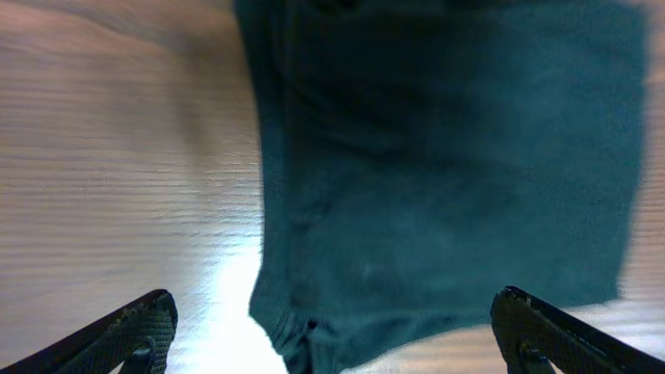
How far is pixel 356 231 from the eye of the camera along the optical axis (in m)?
0.164

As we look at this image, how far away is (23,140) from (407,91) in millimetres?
163

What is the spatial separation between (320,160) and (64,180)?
10.9cm

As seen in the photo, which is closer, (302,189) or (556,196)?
(302,189)

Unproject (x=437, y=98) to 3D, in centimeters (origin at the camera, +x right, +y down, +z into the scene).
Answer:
(4.7, -4.1, 15.6)

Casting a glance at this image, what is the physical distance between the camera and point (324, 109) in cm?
14.9

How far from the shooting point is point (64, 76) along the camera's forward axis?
0.135 meters

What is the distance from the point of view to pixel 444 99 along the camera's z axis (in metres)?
0.156

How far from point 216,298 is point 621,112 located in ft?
0.760

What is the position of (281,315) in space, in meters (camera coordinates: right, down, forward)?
(-0.027, 0.063, 0.166)

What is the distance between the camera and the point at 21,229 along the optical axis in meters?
0.142

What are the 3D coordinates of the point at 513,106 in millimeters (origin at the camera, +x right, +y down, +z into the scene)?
(86, -39, 163)

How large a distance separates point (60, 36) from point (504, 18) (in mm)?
190

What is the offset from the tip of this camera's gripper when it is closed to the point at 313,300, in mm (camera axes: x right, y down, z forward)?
(-10, 21, 69)

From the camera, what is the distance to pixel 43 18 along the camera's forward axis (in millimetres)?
130

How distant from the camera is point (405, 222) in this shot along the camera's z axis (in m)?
0.167

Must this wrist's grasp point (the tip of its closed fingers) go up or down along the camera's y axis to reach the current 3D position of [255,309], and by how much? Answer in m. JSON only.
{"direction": "down", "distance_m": 0.027}

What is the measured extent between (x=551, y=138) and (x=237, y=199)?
0.159 meters

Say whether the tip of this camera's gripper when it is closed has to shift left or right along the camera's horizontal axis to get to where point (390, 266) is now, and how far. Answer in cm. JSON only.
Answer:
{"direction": "right", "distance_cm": 2.9}

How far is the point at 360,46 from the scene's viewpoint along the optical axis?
14.4cm

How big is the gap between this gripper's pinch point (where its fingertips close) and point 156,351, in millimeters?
46

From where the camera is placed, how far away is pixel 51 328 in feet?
0.499

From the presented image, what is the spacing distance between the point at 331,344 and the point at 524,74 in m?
0.163

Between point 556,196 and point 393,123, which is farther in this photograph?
point 556,196
